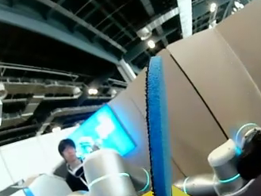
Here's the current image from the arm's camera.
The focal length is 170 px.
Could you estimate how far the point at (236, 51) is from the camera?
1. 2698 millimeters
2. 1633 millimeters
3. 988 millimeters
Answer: 2
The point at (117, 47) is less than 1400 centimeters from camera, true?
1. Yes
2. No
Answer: 1
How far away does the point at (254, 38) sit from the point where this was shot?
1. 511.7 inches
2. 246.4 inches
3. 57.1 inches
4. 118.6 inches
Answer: 3
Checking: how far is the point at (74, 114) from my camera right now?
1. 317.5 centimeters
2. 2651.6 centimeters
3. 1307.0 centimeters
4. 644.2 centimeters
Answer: 4
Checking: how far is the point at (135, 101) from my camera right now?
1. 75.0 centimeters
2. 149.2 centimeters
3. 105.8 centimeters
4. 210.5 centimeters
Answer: 4
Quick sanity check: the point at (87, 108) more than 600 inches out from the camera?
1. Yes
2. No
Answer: 2
